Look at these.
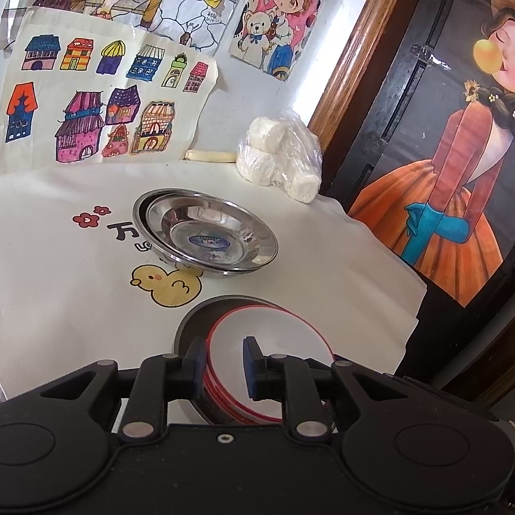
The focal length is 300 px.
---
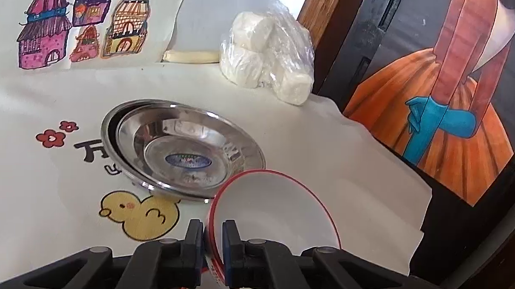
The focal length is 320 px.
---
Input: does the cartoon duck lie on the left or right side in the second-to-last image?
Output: Left
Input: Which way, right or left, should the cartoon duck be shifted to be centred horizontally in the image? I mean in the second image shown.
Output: Right
